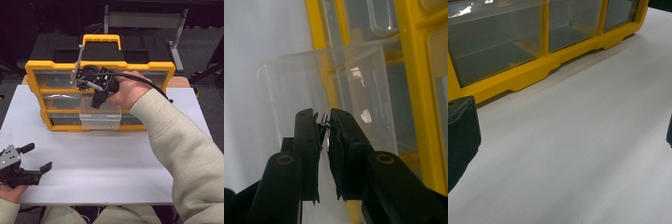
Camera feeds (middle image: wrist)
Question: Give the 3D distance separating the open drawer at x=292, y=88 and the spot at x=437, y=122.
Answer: Approximately 22.2 cm.

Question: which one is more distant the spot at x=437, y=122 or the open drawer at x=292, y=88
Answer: The open drawer at x=292, y=88.

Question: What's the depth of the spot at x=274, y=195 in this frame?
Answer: Approximately 5.5 cm.

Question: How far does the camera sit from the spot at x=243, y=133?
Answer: Approximately 29.3 cm.

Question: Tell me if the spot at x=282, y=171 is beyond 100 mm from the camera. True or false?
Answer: False.

